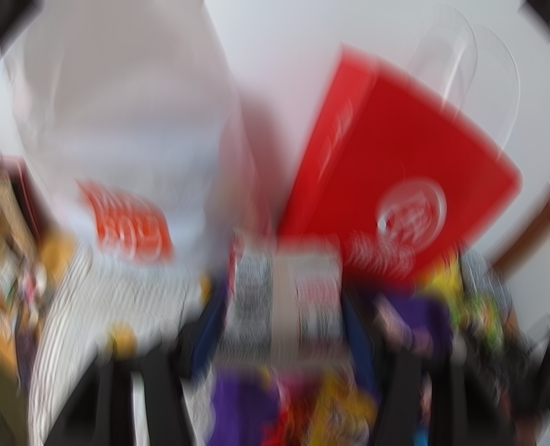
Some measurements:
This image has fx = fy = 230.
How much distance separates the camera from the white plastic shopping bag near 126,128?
Approximately 100 mm.
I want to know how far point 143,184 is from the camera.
Looks like 130 mm.
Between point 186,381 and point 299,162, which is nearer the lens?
That would be point 186,381.
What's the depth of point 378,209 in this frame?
Depth: 212 mm.
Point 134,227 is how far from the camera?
I'd estimate 182 mm.
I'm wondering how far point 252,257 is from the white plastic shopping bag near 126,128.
Close to 100 mm.
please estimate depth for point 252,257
Maybe 119 mm.
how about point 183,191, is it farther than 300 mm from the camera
no
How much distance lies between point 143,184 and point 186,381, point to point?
It's about 118 mm.
